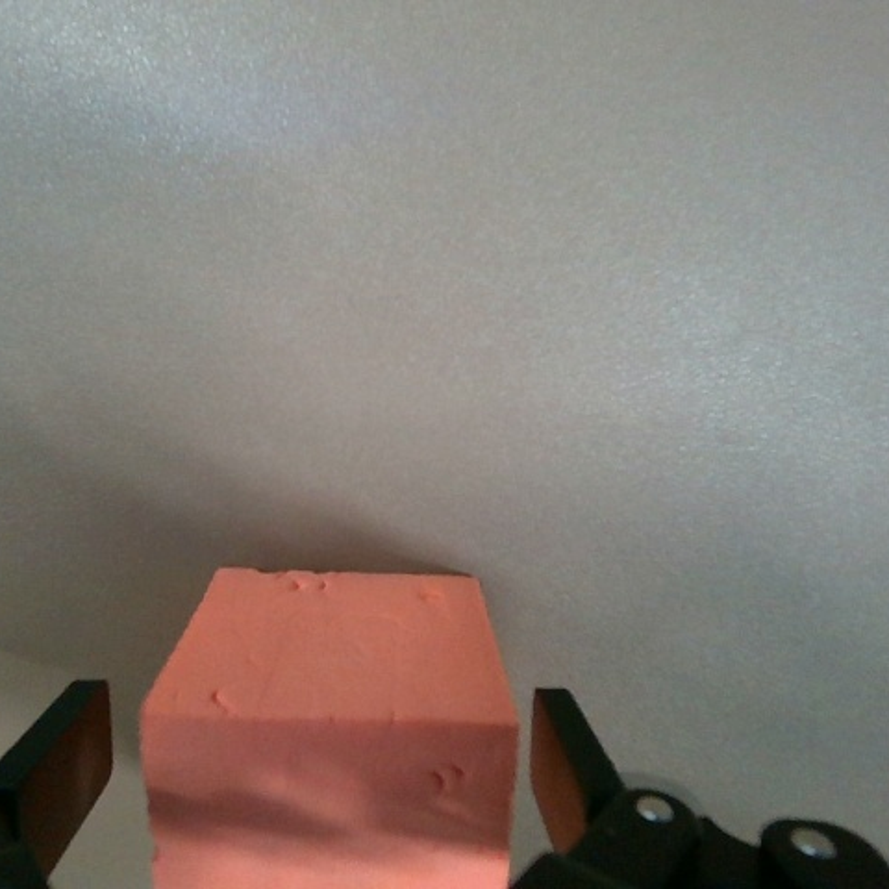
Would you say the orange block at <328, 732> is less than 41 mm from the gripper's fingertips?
No.
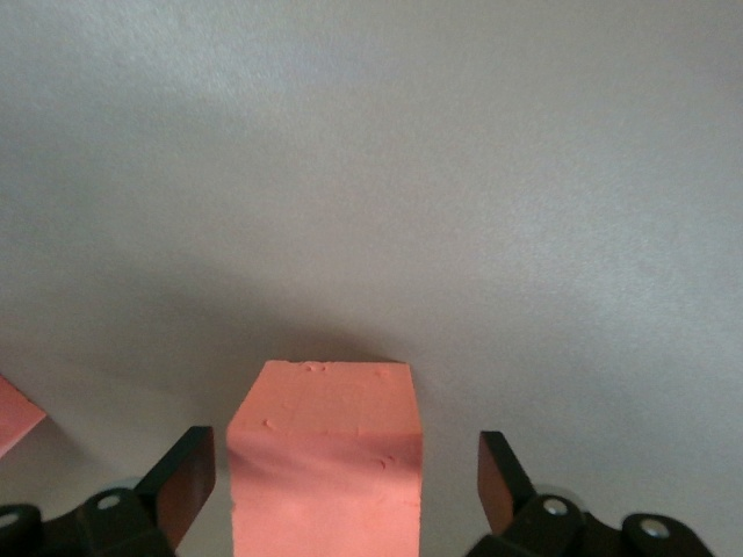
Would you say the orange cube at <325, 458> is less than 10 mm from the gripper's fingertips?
No.
